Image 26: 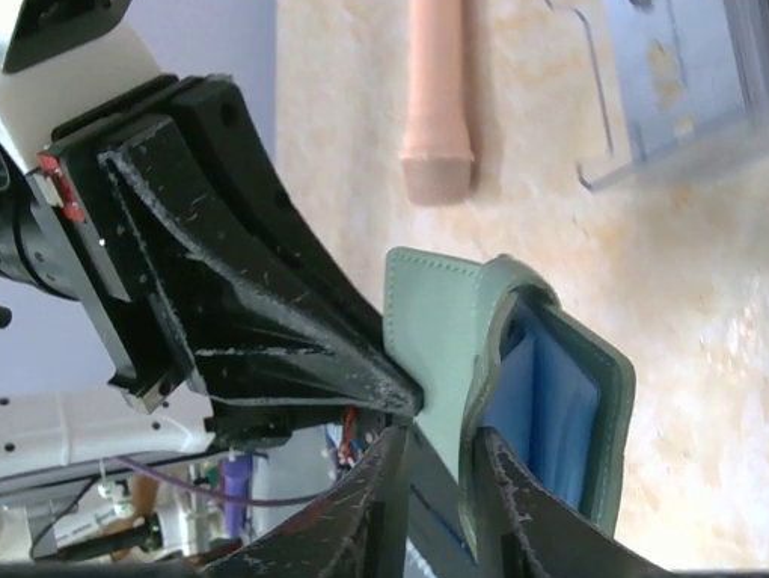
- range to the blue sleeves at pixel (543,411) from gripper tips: 2.7 cm.
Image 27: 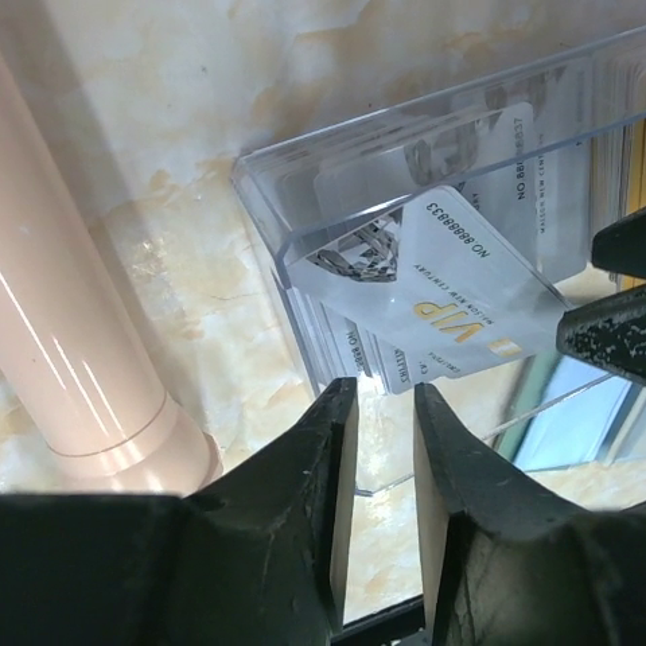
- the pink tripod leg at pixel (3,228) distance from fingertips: 9.6 cm.
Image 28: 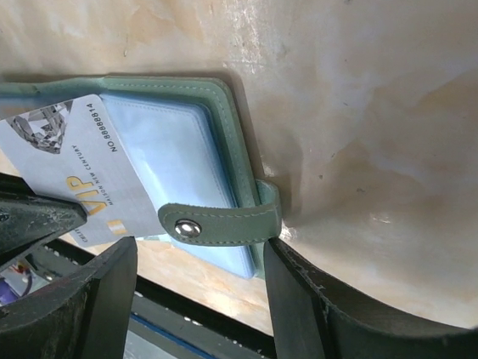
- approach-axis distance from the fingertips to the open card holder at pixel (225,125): 1.3 cm.
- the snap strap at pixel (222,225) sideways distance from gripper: 0.8 cm to the right.
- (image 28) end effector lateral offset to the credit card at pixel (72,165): 5.8 cm to the left.
